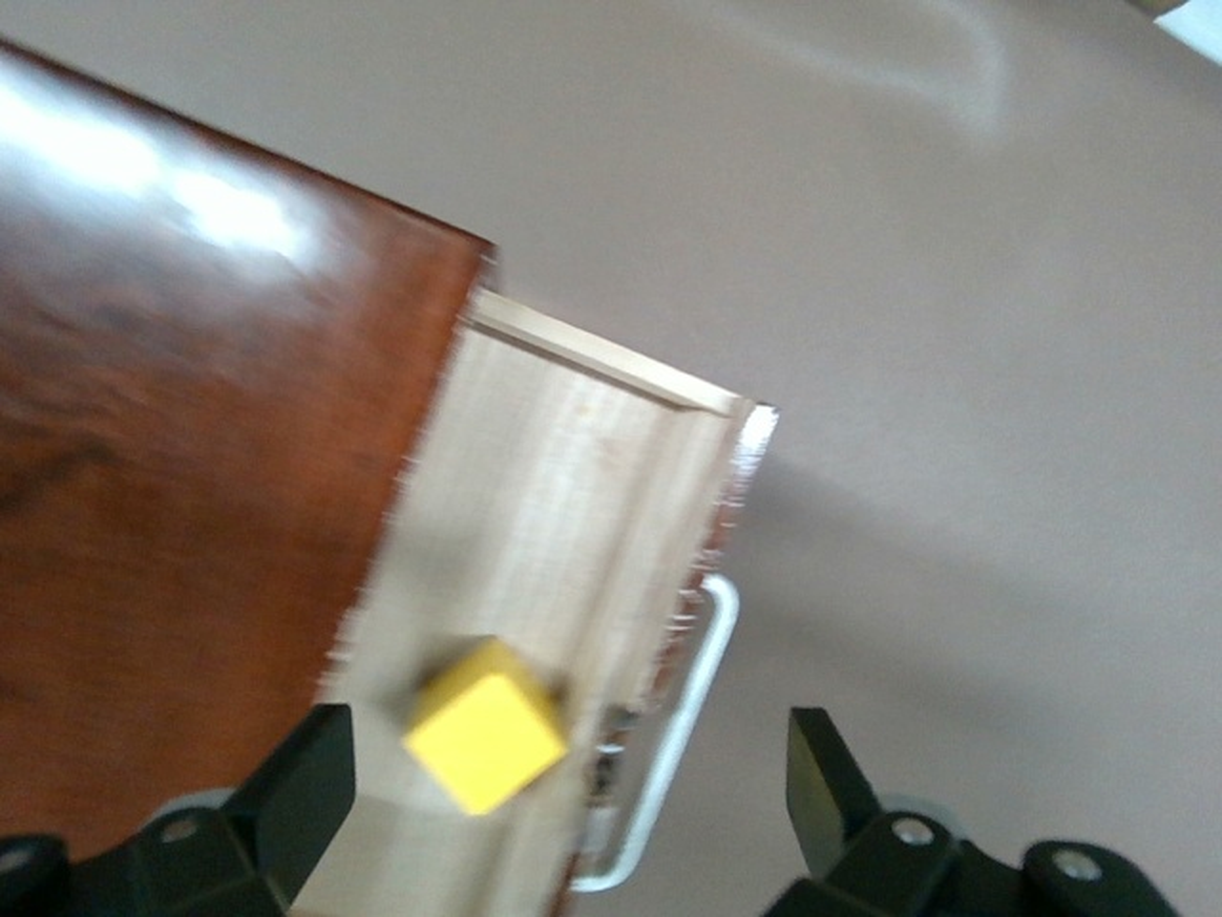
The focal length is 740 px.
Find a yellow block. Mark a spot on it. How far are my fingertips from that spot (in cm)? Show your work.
Where the fingertips would meet: at (570, 746), depth ≈ 16.4 cm
Yellow block: at (487, 726), depth ≈ 32.8 cm
Forward = object depth - fingertip depth = 32.8 - 16.4 = 16.4 cm
Right of the fingertips ≈ -4.7 cm
Down from the fingertips ≈ 5.3 cm
Distance = √(forward² + right² + down²) = √(16.4² + (-4.7)² + 5.3²) = 17.9 cm
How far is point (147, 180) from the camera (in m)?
0.244
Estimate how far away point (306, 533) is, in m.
0.261
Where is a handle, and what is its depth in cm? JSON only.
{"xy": [671, 747], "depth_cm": 35.9}
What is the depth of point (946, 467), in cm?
52.0
